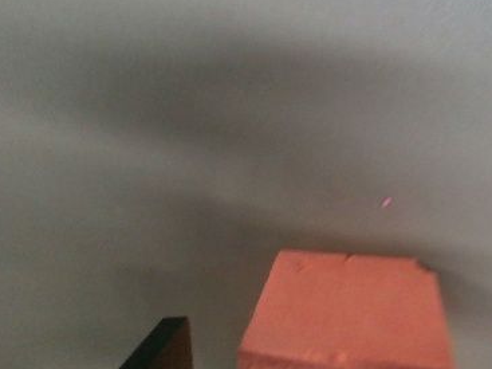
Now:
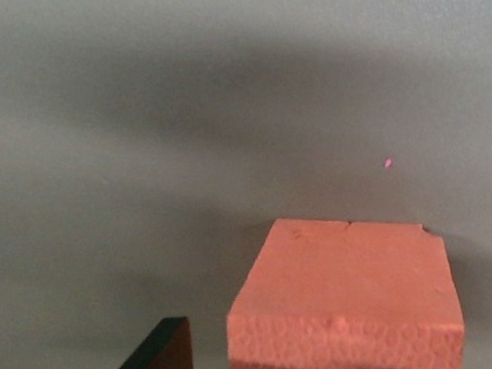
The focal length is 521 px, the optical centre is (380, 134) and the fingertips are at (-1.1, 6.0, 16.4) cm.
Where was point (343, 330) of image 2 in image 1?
[344, 366]
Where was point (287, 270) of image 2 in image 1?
[291, 303]
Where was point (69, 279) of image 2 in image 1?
[70, 276]
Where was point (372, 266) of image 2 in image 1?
[369, 302]
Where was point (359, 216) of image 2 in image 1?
[358, 247]
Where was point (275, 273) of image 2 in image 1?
[280, 306]
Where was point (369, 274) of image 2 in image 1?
[367, 310]
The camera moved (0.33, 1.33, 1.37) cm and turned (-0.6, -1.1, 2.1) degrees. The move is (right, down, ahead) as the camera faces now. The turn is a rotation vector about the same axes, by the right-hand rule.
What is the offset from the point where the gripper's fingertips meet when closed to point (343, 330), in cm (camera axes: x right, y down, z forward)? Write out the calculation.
In image 1: (344, 366)
Lens distortion: small
Without the rotation = (344, 366) rotated by (0.6, 1.1, -2.1) degrees = (363, 360)
Parallax in y = 360 - 330 = 30 px
Pixels from centre = 360 - 134 = 226 px
Depth = (focal length · move down - pixels from centre · move ahead) / parallax = (521 · 1.33 - 226 · 1.37) / 30 = (692.93 - 309.62) / 30 = 383.31 / 30 = 12.8 cm
Right of the camera = (x - centre x) · depth / focal length = (343 - 380) · 12.8 / 521 = -0.9 cm
Down from the camera = (y - centre y) · depth / focal length = (330 - 134) · 12.8 / 521 = 4.8 cm
From the fingertips = (right, down, depth) - fingertips = (-0.9, 4.8, 12.8) - (-1.1, 6.0, 16.4) = (0.2, -1.2, -3.6) cm
Is that point where the fingertips would close? maybe
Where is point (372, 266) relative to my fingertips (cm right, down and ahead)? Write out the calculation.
In image 1: (369, 302)
Lens distortion: small
Without the rotation = (369, 302) rotated by (0.6, 1.1, -2.1) degrees = (385, 296)
Parallax in y = 296 - 266 = 30 px
Pixels from centre = 296 - 134 = 162 px
Depth = (focal length · move down - pixels from centre · move ahead) / parallax = (521 · 1.33 - 162 · 1.37) / 30 = (692.93 - 221.94) / 30 = 470.99 / 30 = 15.7 cm
Right of the camera = (x - centre x) · depth / focal length = (372 - 380) · 15.7 / 521 = -0.2 cm
Down from the camera = (y - centre y) · depth / focal length = (266 - 134) · 15.7 / 521 = 4.0 cm
From the fingertips = (right, down, depth) - fingertips = (-0.2, 4.0, 15.7) - (-1.1, 6.0, 16.4) = (0.9, -2.0, -0.7) cm
Is that point where the fingertips would close? no
